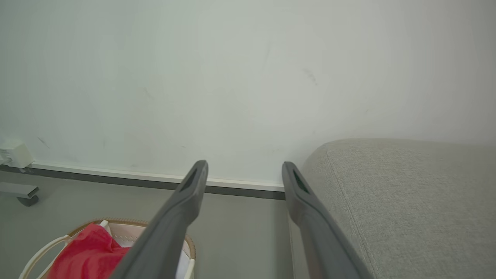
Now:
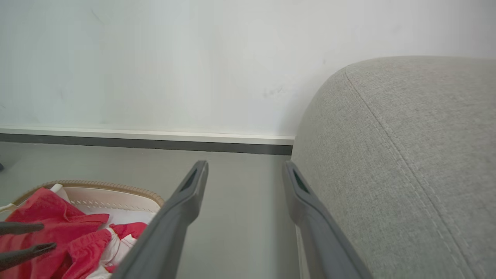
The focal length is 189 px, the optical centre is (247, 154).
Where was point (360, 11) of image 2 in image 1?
[337, 101]
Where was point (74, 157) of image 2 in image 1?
[102, 195]
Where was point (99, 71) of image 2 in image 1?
[139, 129]
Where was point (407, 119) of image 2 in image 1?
[354, 192]
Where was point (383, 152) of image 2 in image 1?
[339, 212]
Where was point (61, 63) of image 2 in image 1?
[110, 122]
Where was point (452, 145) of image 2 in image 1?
[375, 211]
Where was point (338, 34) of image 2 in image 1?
[322, 115]
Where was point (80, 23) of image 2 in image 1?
[132, 97]
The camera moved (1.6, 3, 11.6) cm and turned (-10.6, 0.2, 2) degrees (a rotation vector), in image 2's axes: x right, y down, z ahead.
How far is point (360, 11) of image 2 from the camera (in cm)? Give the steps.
Same point in image 1: (337, 101)
Lens distortion: too large to triangulate
Depth ≈ 32.5 cm
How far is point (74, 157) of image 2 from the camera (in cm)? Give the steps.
Same point in image 1: (102, 195)
Lens distortion: too large to triangulate
Depth ≈ 57.1 cm
